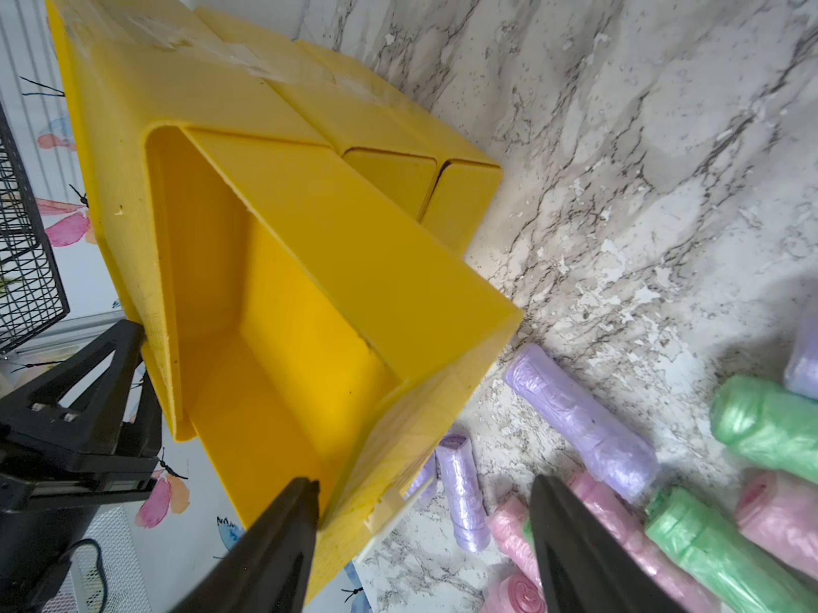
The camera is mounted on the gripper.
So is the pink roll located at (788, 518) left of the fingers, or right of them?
right
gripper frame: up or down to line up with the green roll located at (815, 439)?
down
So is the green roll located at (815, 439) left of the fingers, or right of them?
right
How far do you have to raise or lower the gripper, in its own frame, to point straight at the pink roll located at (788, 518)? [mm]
down 75 mm
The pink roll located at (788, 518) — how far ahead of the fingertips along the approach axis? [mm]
~46 mm
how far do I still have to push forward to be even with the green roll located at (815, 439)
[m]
~0.053 m
